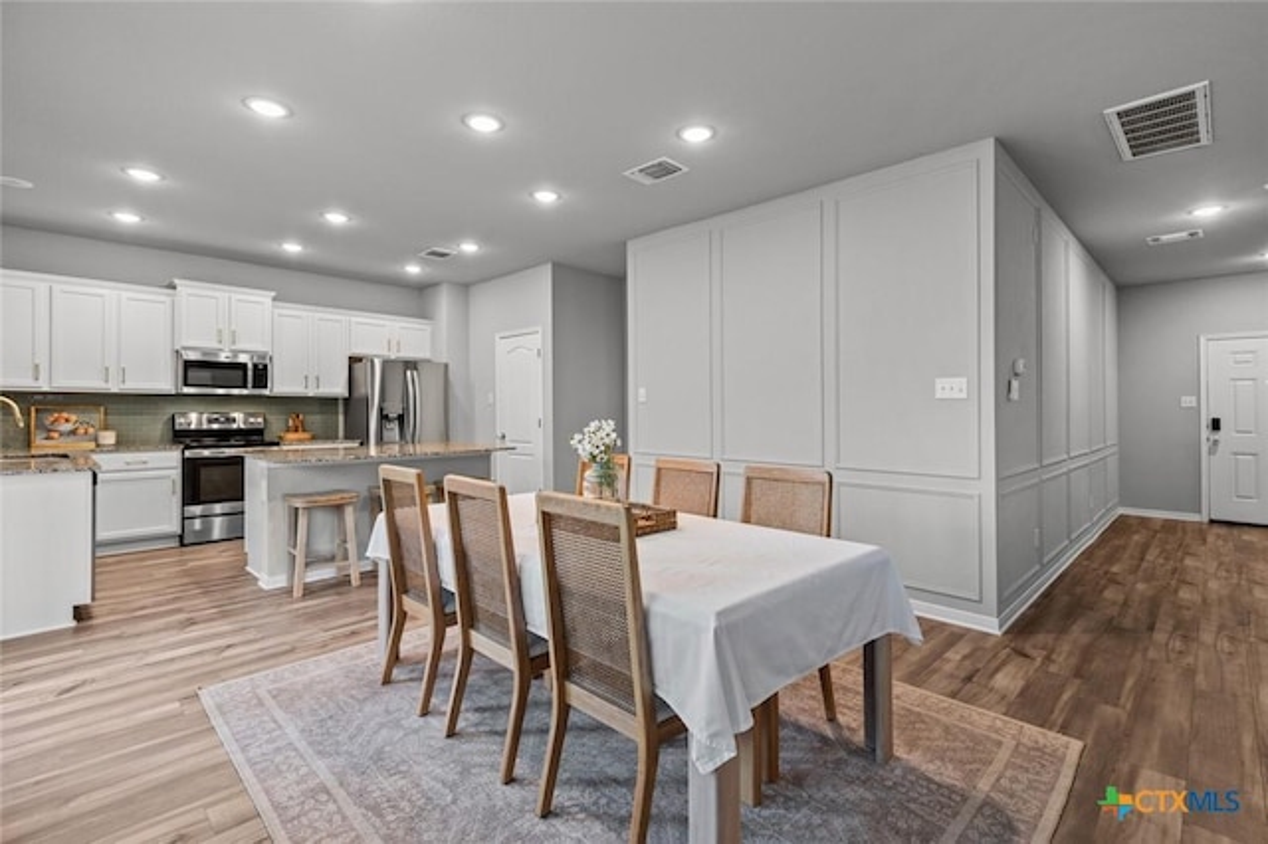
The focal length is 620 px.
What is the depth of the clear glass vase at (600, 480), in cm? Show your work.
Opposite edges: (579, 481), (619, 481)
Physical size ≈ 16.2 cm
Size in pixels = 619 - 579 = 40 px
Depth = focal length · physical size / size in pixels = 620 · 16.2 / 40 = 251.1 cm
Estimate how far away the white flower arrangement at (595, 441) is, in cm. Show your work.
Opposite edges: (569, 441), (621, 441)
Physical size ≈ 20.7 cm
Size in pixels = 621 - 569 = 52 px
Depth = focal length · physical size / size in pixels = 620 · 20.7 / 52 = 246.8 cm
